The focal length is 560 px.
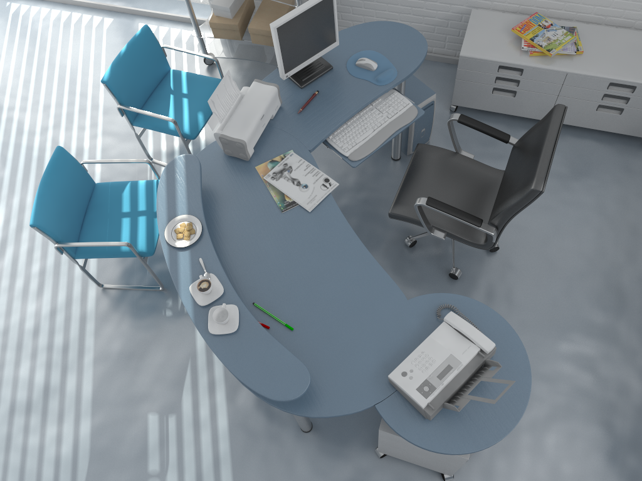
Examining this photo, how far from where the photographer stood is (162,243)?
2.32 meters

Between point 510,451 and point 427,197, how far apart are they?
4.26 feet

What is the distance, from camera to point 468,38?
335 centimetres

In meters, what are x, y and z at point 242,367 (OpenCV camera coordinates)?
(-0.29, 0.47, 2.03)

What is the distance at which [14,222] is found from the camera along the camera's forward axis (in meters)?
3.55

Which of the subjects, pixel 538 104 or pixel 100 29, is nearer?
pixel 538 104

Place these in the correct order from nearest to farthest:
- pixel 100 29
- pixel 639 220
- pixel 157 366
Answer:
pixel 157 366
pixel 639 220
pixel 100 29

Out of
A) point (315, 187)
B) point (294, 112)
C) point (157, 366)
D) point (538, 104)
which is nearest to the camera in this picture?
point (315, 187)

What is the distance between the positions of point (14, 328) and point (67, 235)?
2.48 feet

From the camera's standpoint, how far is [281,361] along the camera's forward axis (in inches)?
80.0

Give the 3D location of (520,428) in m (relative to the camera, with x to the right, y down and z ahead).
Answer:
(0.97, 0.91, 2.70)

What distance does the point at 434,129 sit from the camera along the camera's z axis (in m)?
3.64

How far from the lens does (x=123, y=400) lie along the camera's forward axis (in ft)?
9.61

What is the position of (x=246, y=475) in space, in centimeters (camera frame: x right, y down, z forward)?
(-36, 114, 270)

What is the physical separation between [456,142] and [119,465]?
7.86ft

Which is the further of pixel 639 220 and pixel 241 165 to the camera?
pixel 639 220

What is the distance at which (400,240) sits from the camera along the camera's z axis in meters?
3.26

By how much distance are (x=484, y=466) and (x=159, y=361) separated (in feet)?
5.73

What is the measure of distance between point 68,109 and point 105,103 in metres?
0.27

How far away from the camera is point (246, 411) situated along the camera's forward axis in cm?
285

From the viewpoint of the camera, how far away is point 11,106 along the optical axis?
4072 millimetres

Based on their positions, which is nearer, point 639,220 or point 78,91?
point 639,220

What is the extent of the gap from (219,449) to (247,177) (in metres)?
1.36
